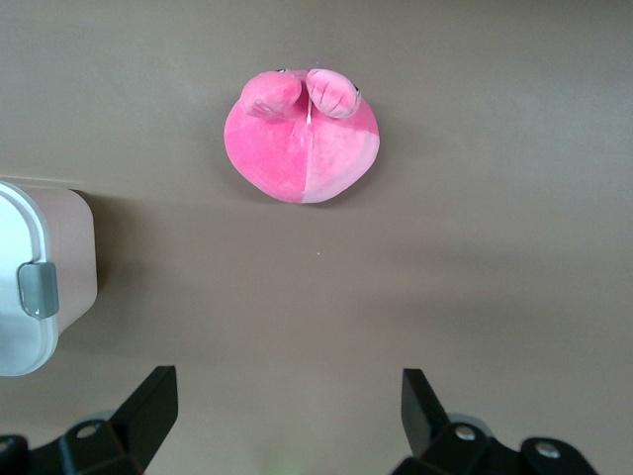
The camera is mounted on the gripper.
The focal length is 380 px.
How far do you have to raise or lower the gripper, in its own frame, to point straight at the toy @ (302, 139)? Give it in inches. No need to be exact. Shift 5 inches up.
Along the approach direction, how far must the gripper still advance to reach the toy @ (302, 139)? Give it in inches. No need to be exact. That'd be 10 inches.
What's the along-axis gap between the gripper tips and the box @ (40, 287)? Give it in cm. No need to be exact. 24 centimeters.
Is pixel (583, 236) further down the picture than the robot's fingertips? No.
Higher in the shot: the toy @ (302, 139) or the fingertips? The toy @ (302, 139) is higher in the shot.
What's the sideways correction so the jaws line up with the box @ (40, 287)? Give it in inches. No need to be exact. Approximately 11 inches left.
